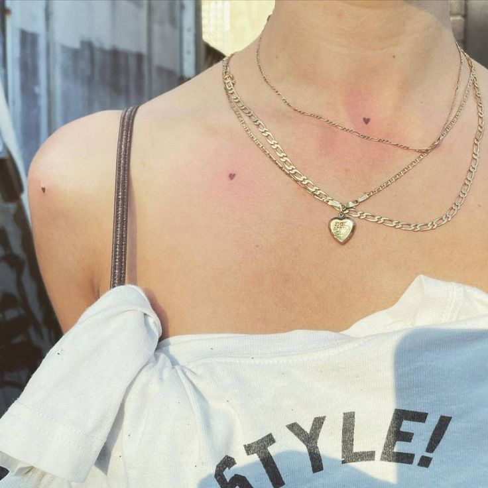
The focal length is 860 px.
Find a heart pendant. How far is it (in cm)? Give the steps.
Pixel: (341, 228)
Edge pixels: (340, 213), (344, 243)
Size in the image = sqrt((344 - 340)^2 + (243 - 213)^2) = 30 px
Physical size: about 1.7 cm
Distance = focal length * physical size / size in the image = 860 * 1.7 / 30 = 48.7 cm
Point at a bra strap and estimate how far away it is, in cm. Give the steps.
Pixel: (122, 197)
Edge pixels: (117, 286), (128, 107)
Size in the image = sqrt((128 - 117)^2 + (286 - 107)^2) = 179 px
Physical size: about 10.1 cm
Distance = focal length * physical size / size in the image = 860 * 10.1 / 179 = 48.5 cm
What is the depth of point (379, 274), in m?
0.47
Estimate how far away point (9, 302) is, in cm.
67.5
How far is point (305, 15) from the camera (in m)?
0.49
